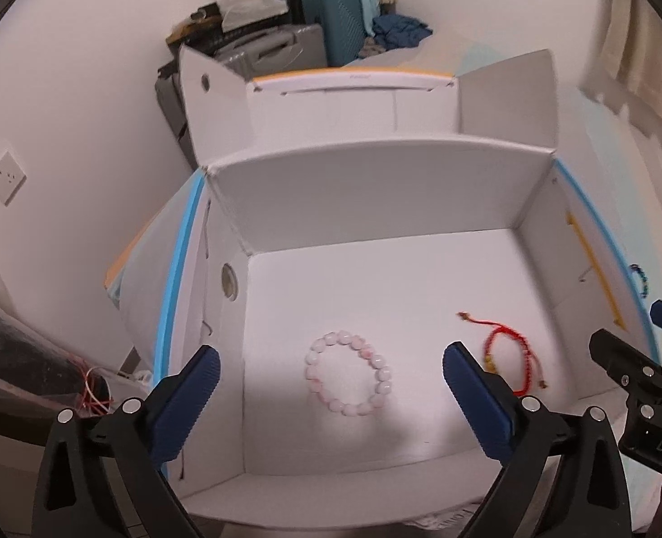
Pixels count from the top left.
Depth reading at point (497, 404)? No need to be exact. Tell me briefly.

The z-distance from the camera to point (497, 404) is 64 millimeters.

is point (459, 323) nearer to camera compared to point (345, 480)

No

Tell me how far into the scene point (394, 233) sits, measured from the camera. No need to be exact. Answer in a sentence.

From the look of it, point (394, 233) is 286 millimeters from the camera.

